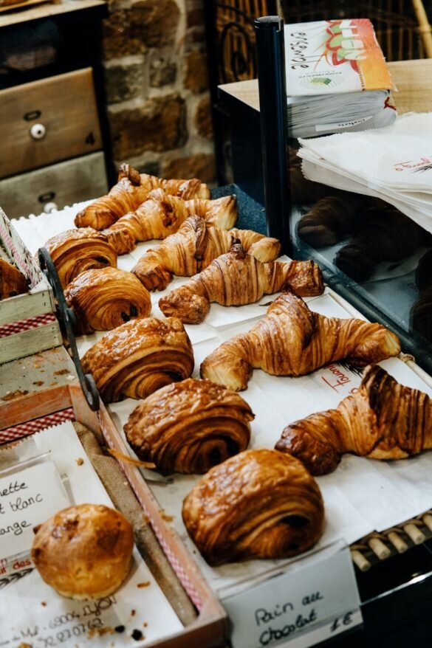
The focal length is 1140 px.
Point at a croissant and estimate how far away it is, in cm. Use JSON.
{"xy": [297, 344], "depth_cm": 103.8}
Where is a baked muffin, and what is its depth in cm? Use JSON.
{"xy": [83, 550], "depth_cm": 86.5}
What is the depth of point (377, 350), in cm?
104.9
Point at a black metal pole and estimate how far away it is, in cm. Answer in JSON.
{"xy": [275, 126], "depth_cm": 115.3}
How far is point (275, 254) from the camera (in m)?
1.216
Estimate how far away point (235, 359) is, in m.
1.040
